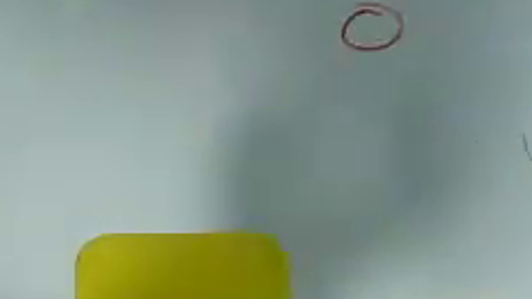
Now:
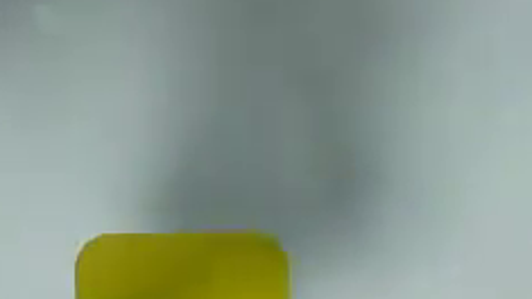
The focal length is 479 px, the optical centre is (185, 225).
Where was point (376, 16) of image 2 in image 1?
[255, 76]
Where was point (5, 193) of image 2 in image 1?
out of view
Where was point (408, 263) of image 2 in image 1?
out of view
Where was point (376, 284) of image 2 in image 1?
out of view
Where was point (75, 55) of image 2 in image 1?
out of view
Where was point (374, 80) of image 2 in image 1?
[227, 143]
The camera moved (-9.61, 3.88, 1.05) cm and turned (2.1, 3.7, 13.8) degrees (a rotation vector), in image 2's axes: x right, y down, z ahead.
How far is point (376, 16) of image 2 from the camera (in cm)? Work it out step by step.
Match in image 1: (255, 76)
Lens distortion: too large to triangulate
Depth by eye ~ 21.5 cm
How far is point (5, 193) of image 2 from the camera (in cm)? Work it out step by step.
Match in image 1: out of view, so can't triangulate
Depth by eye ~ 21.5 cm
